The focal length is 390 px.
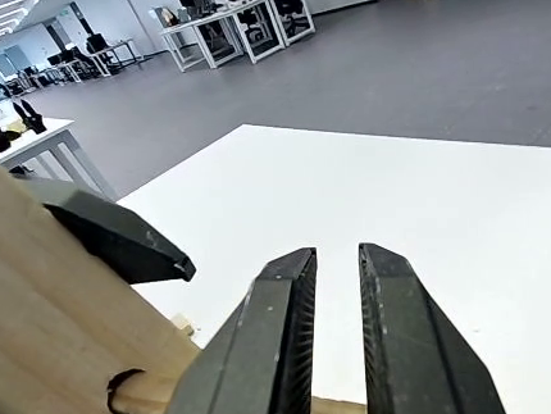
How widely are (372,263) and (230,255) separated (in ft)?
1.116

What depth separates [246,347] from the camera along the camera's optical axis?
64mm

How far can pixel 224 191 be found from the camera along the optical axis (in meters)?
0.550

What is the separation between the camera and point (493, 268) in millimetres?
256

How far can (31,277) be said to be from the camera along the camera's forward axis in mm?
88

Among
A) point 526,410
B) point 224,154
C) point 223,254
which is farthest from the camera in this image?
point 224,154

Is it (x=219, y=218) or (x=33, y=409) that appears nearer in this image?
(x=33, y=409)

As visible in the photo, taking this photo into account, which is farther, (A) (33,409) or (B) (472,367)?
(A) (33,409)

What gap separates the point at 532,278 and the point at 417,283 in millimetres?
219

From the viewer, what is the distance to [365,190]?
0.409m

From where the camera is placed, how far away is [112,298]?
0.107 metres

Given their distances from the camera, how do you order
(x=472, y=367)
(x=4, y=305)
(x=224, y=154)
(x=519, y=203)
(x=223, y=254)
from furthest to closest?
(x=224, y=154) → (x=223, y=254) → (x=519, y=203) → (x=4, y=305) → (x=472, y=367)

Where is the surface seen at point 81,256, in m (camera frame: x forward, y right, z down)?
(0.099, -0.045, 0.012)

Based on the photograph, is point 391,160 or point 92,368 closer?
point 92,368

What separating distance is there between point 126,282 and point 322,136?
495 mm

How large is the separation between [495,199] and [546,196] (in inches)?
1.50

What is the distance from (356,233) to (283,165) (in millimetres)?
218

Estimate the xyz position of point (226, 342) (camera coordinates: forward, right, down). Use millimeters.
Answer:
(67, -8, 23)

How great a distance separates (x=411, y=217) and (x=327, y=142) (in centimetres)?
23.6

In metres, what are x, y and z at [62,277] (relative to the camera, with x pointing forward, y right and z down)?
(0.094, -0.047, 0.016)

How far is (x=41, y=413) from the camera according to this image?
0.089 metres

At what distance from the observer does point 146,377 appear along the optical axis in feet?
0.351

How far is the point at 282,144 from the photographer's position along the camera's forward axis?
0.610 meters
